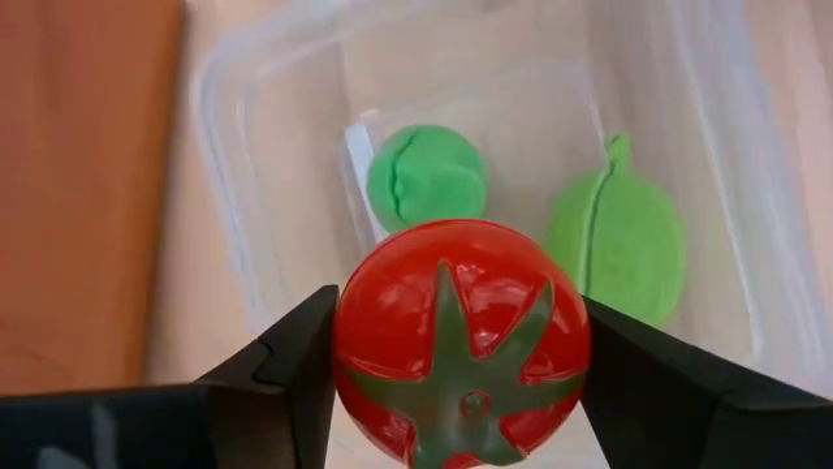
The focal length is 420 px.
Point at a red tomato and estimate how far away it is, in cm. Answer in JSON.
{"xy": [461, 332], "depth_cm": 7.5}
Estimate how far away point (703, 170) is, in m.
0.178
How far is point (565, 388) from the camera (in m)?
0.080
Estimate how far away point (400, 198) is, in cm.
15.0
